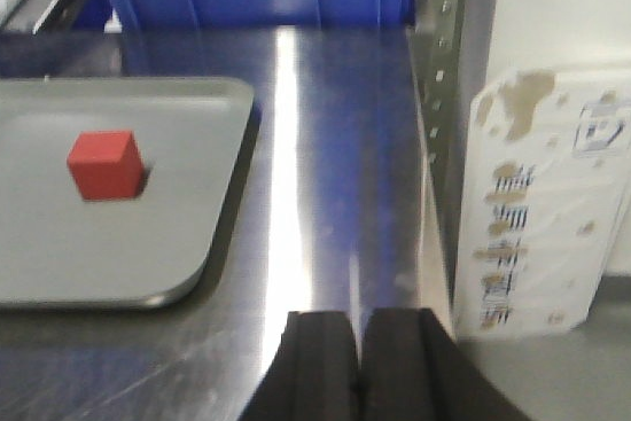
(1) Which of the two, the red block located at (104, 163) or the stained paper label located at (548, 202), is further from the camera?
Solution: The stained paper label
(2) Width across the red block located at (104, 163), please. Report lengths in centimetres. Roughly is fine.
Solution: 5 centimetres
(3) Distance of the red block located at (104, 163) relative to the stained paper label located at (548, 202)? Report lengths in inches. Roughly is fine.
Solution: 30 inches
